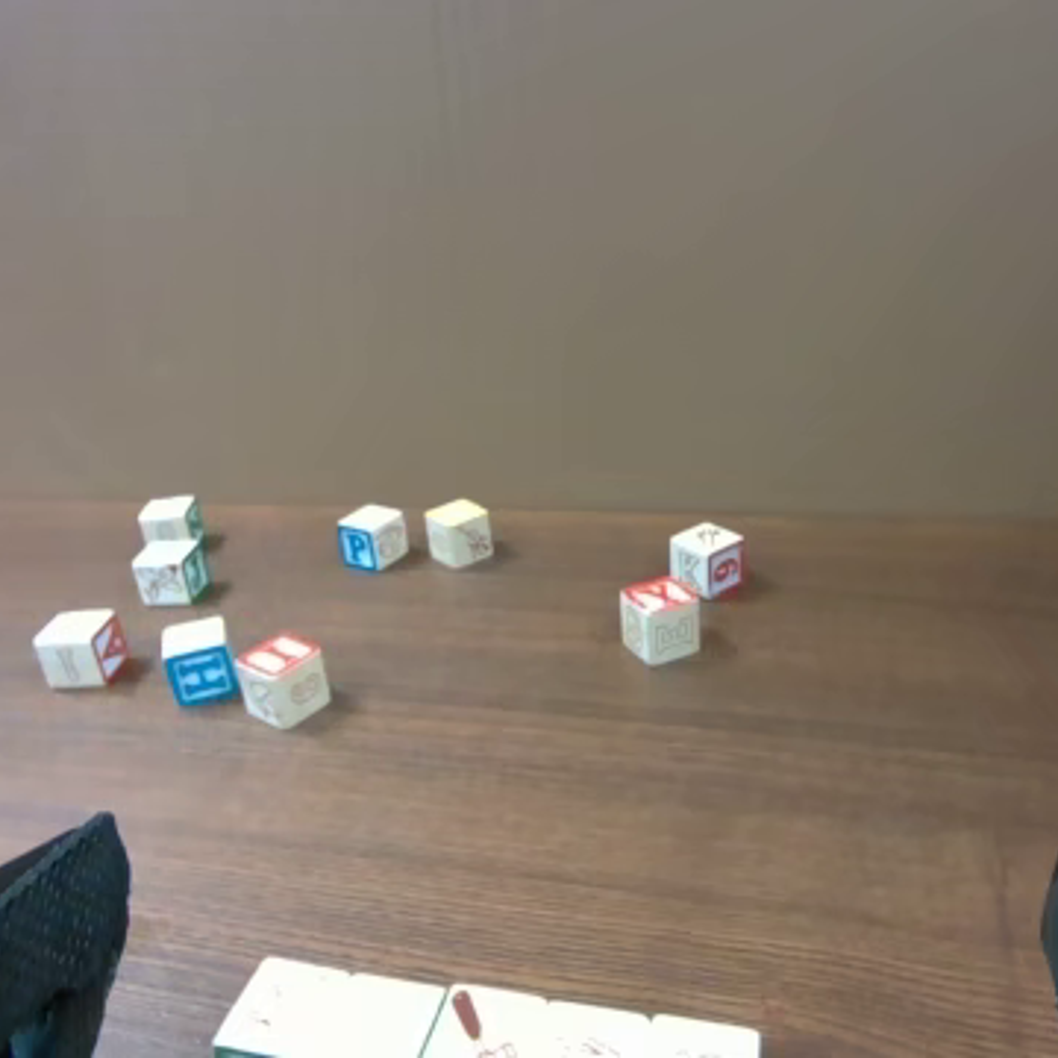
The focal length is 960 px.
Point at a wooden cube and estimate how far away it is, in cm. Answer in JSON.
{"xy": [280, 665], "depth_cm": 44.0}
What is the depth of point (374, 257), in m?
0.615
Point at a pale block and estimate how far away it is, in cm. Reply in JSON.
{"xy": [77, 642], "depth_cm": 47.9}
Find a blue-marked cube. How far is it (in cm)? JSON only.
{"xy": [195, 645], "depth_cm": 46.2}
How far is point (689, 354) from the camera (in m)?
0.603
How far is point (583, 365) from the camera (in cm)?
62.0
